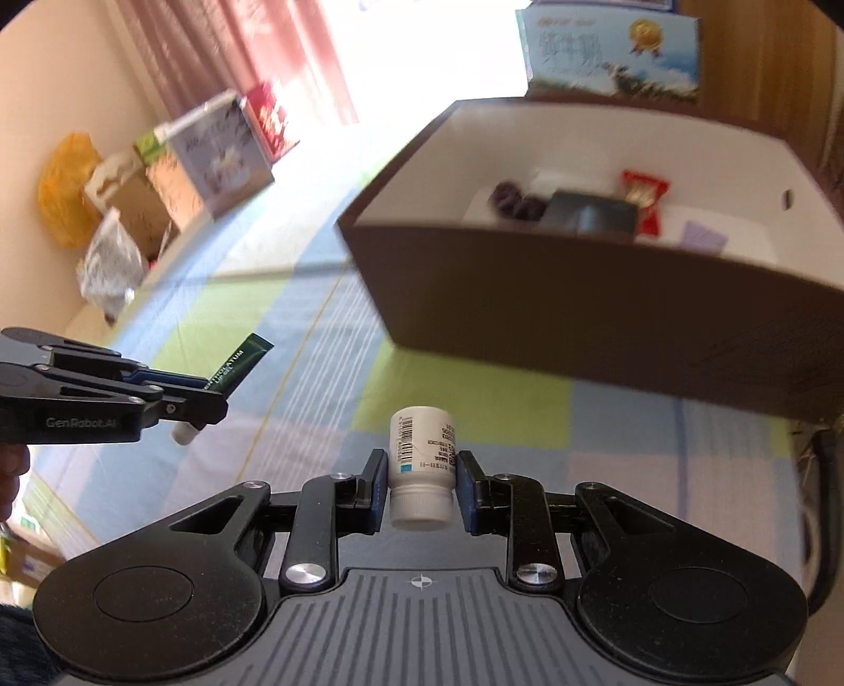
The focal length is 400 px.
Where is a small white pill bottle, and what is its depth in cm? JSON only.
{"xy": [422, 454], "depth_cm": 12.3}
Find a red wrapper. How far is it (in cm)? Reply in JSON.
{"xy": [646, 198], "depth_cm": 30.0}
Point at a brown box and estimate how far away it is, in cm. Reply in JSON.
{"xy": [607, 317], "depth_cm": 19.0}
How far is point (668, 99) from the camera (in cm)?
35.6
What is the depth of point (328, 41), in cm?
107.8
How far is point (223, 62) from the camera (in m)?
1.14
